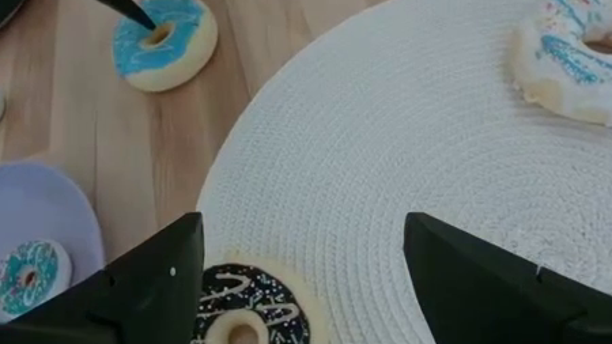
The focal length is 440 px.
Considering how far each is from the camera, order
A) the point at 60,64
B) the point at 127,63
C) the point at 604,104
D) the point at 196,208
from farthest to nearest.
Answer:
the point at 60,64, the point at 127,63, the point at 196,208, the point at 604,104

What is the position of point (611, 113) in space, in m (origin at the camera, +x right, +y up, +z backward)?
(0.141, 0.027, -0.218)

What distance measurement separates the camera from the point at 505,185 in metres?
0.234

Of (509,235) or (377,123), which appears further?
(377,123)

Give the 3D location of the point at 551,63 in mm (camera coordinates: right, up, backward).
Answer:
(118, 53, -225)

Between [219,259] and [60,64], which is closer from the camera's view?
[219,259]

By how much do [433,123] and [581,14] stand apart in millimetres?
88

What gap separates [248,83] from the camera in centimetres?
30.4

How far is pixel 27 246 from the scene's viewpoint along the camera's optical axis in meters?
0.265

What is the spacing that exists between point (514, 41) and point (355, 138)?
0.320 feet

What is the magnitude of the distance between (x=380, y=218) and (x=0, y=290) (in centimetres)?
22.9

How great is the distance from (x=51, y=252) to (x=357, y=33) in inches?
9.43

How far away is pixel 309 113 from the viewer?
28.0 centimetres

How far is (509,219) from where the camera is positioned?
0.227 metres

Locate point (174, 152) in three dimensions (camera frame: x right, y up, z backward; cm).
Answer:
(-8.9, 1.3, -29.3)

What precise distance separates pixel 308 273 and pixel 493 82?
0.490ft

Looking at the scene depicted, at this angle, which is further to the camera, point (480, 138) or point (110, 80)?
point (110, 80)

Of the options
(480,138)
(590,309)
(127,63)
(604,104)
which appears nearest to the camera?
(590,309)

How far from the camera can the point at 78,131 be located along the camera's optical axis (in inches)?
12.76

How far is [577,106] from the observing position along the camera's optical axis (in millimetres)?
223

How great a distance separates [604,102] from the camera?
0.709ft

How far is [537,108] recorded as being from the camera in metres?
0.247

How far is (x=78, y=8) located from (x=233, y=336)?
1.130 feet
